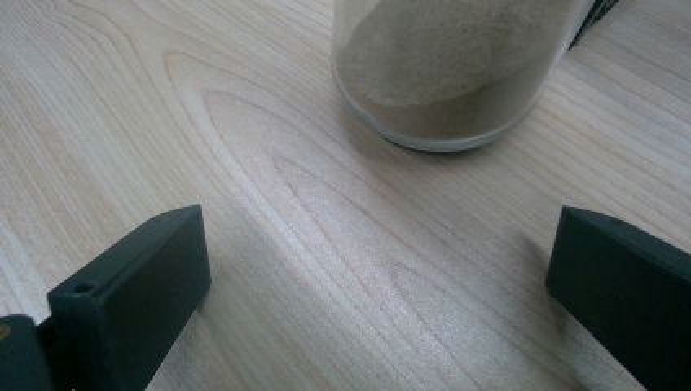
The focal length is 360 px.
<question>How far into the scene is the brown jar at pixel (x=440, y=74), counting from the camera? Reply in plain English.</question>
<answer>0.097 m from the camera.</answer>
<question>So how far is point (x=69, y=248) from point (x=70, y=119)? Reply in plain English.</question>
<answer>Best guess: 0.051 m.</answer>
